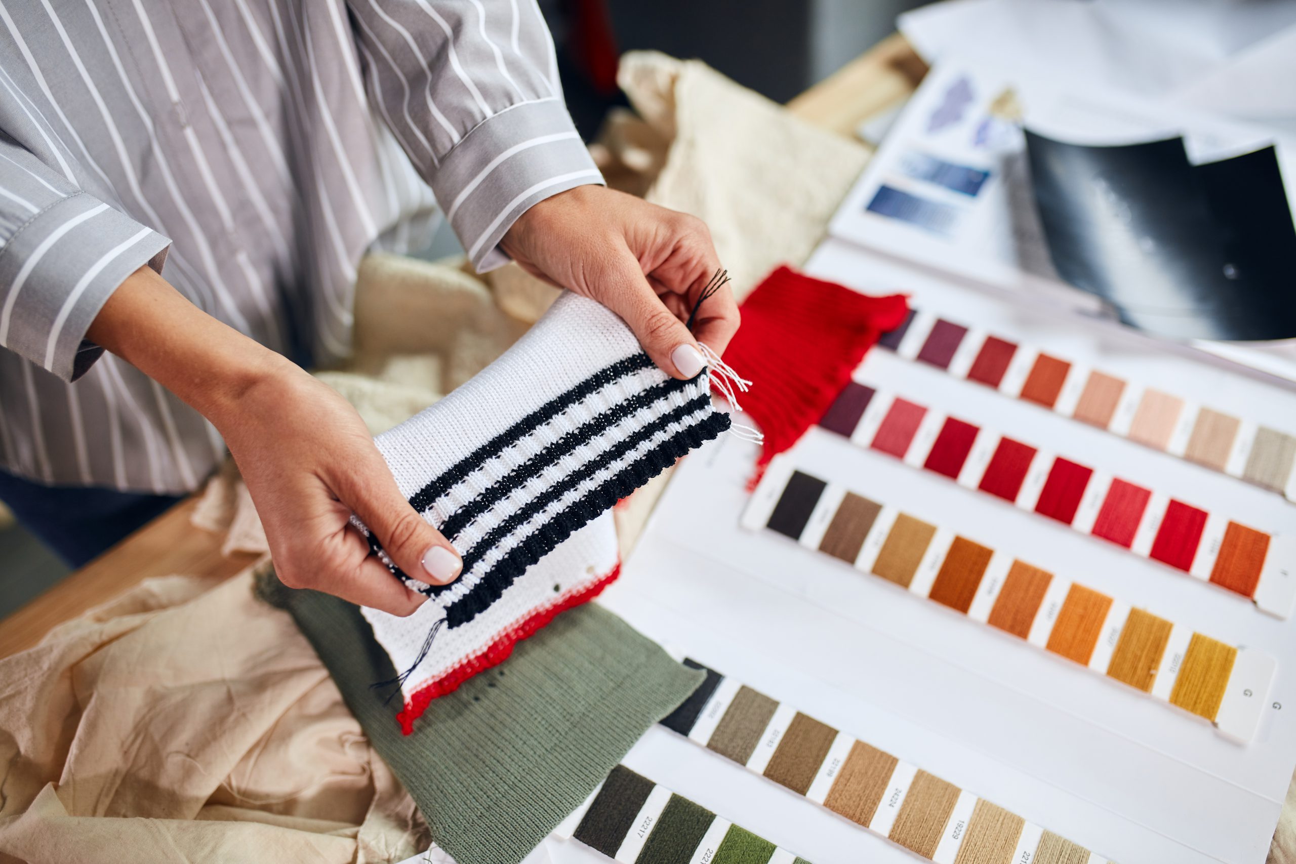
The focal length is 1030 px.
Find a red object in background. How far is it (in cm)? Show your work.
Location: (802, 350)
Edge pixels: (758, 471), (846, 288)
Apparent size = √((846 − 758)² + (471 − 288)²) = 203 px
True size ≈ 11.9 cm
Depth = focal length × true size ÷ apparent size = 1030 × 11.9 ÷ 203 = 60.4 cm
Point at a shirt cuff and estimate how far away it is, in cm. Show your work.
Location: (510, 174)
Edge pixels: (454, 228), (570, 116)
Apparent size = √((570 − 454)² + (228 − 116)²) = 161 px
True size ≈ 8.1 cm
Depth = focal length × true size ÷ apparent size = 1030 × 8.1 ÷ 161 = 51.8 cm
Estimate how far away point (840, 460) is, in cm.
56.6
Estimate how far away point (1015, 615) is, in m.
0.505
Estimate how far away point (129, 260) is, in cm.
43.6
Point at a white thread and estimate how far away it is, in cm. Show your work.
Location: (729, 393)
Edge pixels: (704, 342), (755, 443)
Apparent size = √((755 − 704)² + (443 − 342)²) = 113 px
True size ≈ 5.7 cm
Depth = focal length × true size ÷ apparent size = 1030 × 5.7 ÷ 113 = 52.0 cm
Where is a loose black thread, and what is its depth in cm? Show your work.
Location: (412, 666)
Edge pixels: (382, 702), (445, 619)
Apparent size = √((445 − 382)² + (702 − 619)²) = 104 px
True size ≈ 4.7 cm
Depth = focal length × true size ÷ apparent size = 1030 × 4.7 ÷ 104 = 46.5 cm
